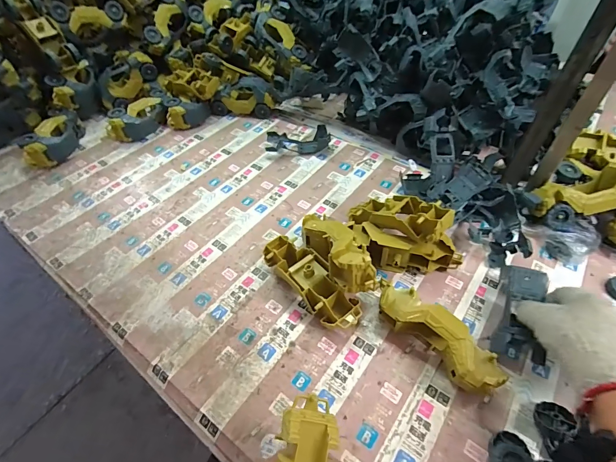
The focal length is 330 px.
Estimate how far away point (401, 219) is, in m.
0.466
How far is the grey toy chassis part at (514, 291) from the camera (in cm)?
42.0
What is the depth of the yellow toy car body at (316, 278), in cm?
46.9
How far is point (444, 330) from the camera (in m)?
0.380
